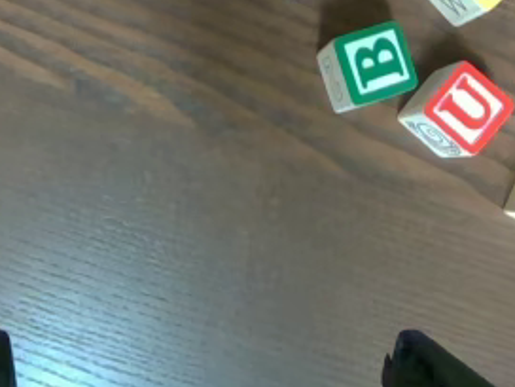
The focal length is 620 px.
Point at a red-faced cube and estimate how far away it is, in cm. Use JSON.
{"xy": [453, 116], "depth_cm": 25.9}
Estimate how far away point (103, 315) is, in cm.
28.0
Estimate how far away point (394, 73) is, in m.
0.26
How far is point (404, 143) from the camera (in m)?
0.29
